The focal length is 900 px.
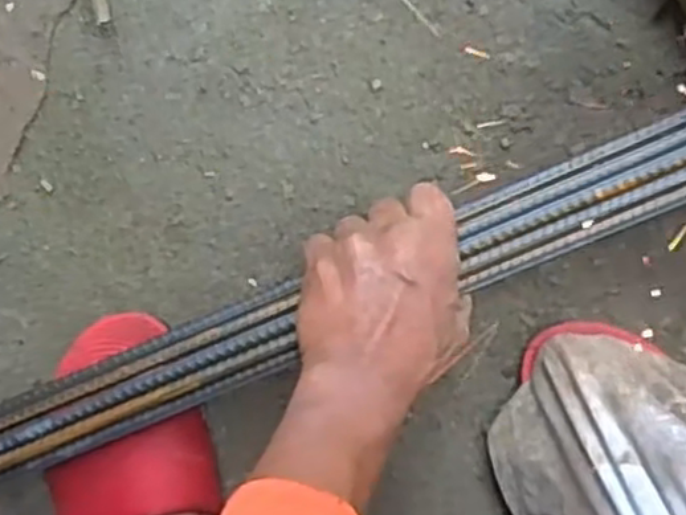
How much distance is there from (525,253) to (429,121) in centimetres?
11.7

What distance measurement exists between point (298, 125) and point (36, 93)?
0.185 metres

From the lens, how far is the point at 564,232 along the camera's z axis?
0.547 m

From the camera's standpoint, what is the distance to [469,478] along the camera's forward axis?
0.615 meters

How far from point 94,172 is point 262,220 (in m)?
0.122

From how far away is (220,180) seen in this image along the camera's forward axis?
0.604 m

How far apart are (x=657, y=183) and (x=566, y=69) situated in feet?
0.358

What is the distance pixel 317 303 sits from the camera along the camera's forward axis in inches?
20.04

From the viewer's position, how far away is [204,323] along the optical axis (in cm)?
54.1

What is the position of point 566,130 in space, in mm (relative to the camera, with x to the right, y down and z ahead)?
(143, -83, 604)

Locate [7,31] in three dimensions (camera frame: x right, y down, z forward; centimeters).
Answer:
(-23.2, -15.7, 59.6)

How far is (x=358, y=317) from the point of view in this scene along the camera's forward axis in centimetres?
50.0

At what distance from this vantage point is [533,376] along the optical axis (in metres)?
0.590

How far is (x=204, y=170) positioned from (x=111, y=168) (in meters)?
0.066

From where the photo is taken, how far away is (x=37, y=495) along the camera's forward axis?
610mm

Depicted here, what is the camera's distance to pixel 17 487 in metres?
0.606

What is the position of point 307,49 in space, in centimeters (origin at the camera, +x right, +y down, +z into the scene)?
(-2.4, -14.0, 60.2)

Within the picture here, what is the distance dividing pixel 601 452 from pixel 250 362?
0.199m
